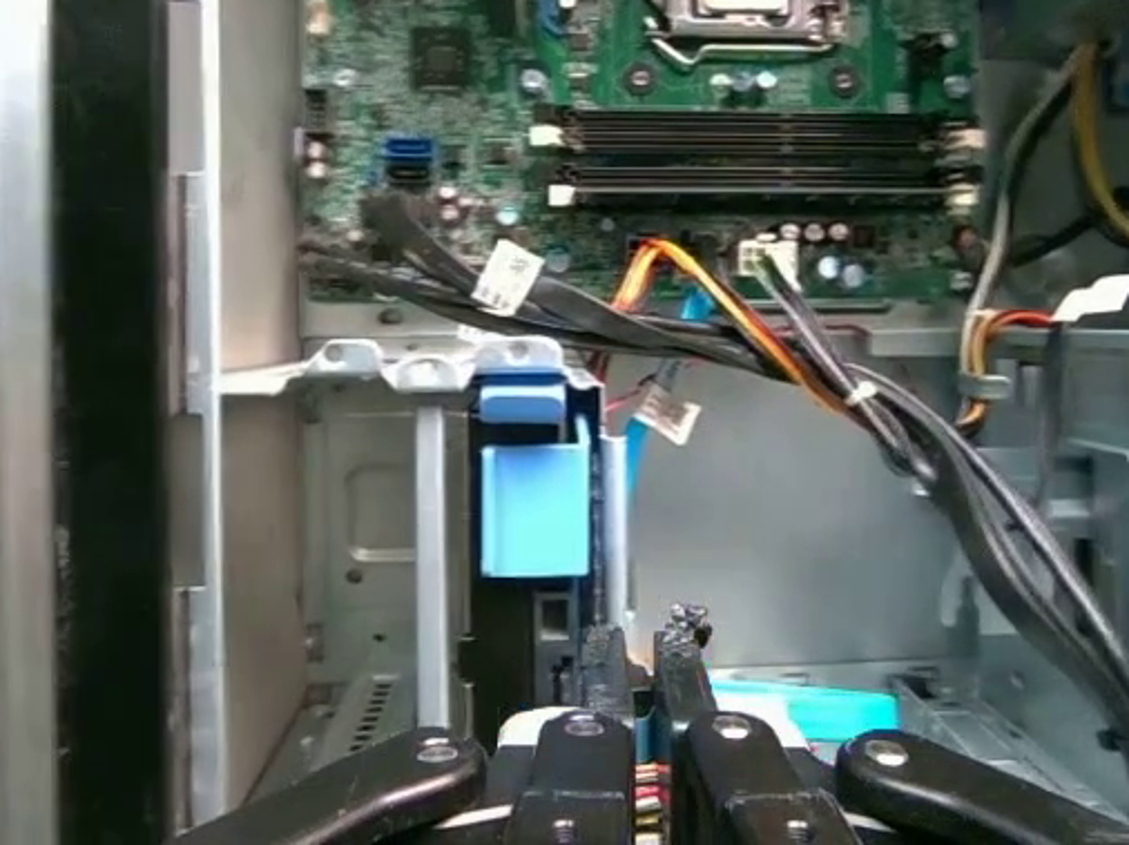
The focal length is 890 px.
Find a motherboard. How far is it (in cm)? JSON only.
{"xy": [619, 10], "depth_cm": 31.8}
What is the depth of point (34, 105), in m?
0.320
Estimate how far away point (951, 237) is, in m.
0.326
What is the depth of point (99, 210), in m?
0.153
